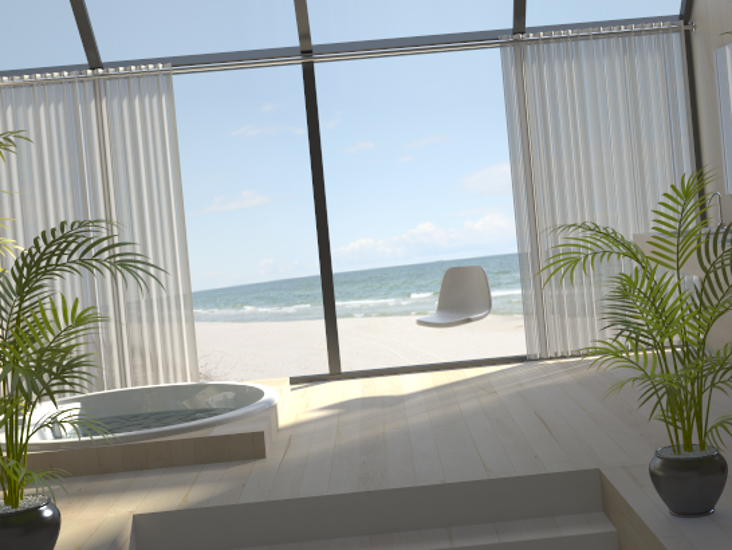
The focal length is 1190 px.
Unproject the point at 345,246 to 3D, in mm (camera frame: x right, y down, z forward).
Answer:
(-309, -439, 17930)

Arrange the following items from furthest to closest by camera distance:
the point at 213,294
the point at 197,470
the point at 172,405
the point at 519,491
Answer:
the point at 213,294, the point at 172,405, the point at 197,470, the point at 519,491

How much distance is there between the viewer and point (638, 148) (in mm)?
7510

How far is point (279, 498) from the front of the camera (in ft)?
15.6

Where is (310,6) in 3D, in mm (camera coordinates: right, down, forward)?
(-836, -4038, 17682)

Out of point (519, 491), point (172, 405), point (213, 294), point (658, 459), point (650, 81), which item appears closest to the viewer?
point (658, 459)

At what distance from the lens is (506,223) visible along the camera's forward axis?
17.8 meters

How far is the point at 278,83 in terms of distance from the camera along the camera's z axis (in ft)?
58.1

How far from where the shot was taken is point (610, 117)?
7521mm

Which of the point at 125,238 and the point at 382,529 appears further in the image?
the point at 125,238

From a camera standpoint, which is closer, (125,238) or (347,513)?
(347,513)

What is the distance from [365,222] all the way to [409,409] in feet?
38.1

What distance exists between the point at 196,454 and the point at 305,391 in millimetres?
1896

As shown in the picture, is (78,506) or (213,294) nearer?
(78,506)

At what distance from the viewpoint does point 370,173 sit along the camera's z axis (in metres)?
17.9

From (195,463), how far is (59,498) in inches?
25.5

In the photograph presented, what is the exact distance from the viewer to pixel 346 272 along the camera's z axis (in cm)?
1795

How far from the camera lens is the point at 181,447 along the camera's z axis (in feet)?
18.1

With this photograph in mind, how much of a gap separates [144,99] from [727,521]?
190 inches

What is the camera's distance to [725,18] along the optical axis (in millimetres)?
6770

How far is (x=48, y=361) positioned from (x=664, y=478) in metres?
2.01

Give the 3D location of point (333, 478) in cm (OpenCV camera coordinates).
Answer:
(-13, 84, 500)

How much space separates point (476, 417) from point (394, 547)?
157cm
